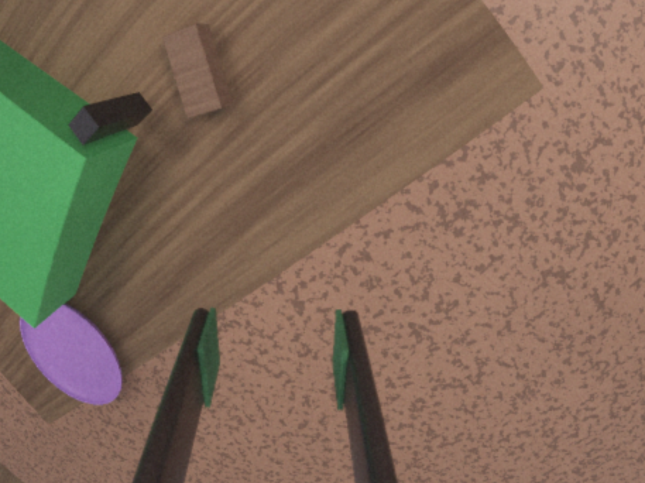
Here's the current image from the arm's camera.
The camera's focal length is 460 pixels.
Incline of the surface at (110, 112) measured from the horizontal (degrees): 90 degrees
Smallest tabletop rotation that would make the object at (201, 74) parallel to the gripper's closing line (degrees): 73 degrees
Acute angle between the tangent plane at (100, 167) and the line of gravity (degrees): 0 degrees
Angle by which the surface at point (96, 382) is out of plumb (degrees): 88 degrees
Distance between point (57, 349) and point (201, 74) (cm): 34.0 cm
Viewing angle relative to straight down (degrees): 26 degrees
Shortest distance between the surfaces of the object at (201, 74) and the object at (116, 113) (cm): 3.5 cm
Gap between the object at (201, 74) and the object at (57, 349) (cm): 22.3 cm
